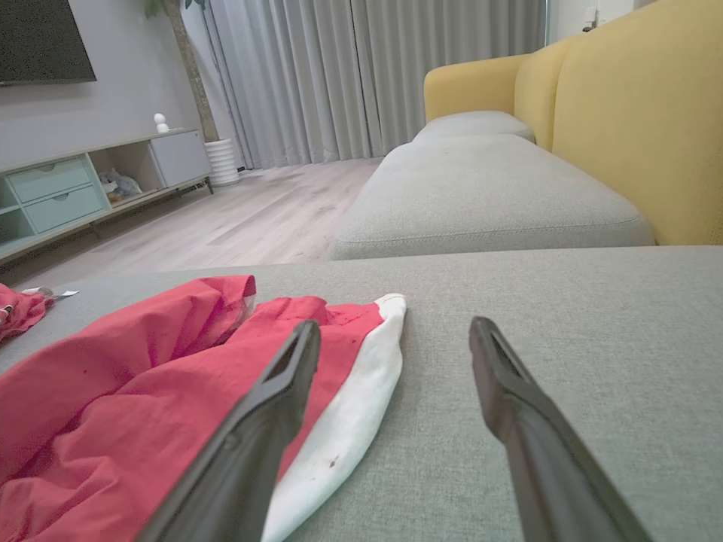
The estimated depth of pixel <226, 92> from the camera is 3.84m.
In camera coordinates, pixel <129, 40> has a depth of 2.87m.
Between pixel <609, 104> and pixel <347, 128>, the one that comes first in depth is pixel <609, 104>.
Pixel <273, 122> appears at a camera distance of 3.84m.
Along the optical axis, pixel <562, 155> lies beyond pixel <273, 284> by 0.87m.
Pixel <562, 155> lies at a distance from pixel <273, 122> of about 3.17m.
